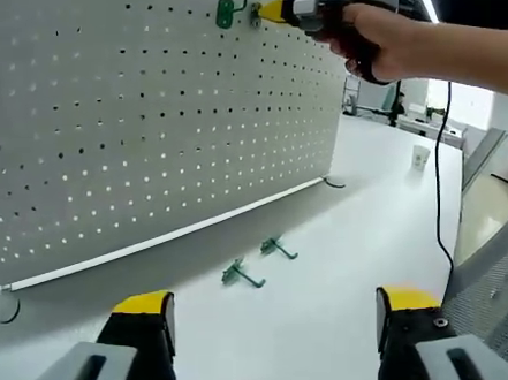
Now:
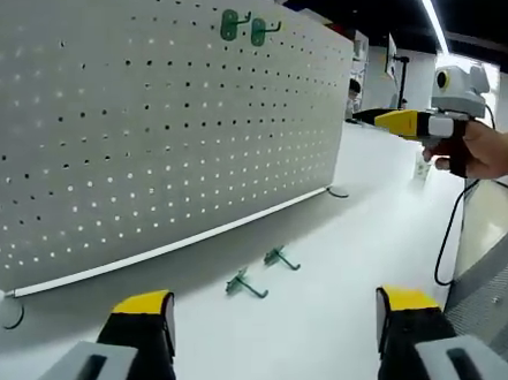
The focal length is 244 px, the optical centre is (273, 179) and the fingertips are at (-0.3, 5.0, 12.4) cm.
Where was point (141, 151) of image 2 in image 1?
[136, 139]
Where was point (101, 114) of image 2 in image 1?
[97, 102]
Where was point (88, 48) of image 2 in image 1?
[84, 37]
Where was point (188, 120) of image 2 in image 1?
[183, 107]
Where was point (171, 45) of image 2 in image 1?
[166, 33]
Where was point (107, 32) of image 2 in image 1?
[103, 21]
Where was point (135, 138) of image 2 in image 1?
[130, 126]
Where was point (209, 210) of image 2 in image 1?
[205, 199]
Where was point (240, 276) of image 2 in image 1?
[236, 265]
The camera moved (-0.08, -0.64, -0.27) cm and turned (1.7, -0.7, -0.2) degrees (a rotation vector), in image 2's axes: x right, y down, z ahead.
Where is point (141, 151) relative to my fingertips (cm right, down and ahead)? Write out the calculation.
Match in image 1: (136, 139)
Lens distortion: too large to triangulate
Depth ≈ 25.4 cm
Right of the camera ≈ -15.5 cm
Down from the camera ≈ -3.3 cm
Offset = (right, down, depth) - fingertips = (-15.5, -3.3, 25.4) - (-0.3, 5.0, 12.4) = (-15.2, -8.3, 13.0) cm
Between the fingers? no
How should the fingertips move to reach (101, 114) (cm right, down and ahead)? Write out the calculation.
Match in image 1: (97, 102)
Lens distortion: too large to triangulate
Depth ≈ 20.5 cm
Right of the camera ≈ -18.2 cm
Down from the camera ≈ -6.9 cm
Offset = (right, down, depth) - fingertips = (-18.2, -6.9, 20.5) - (-0.3, 5.0, 12.4) = (-17.9, -11.9, 8.1) cm
Between the fingers? no
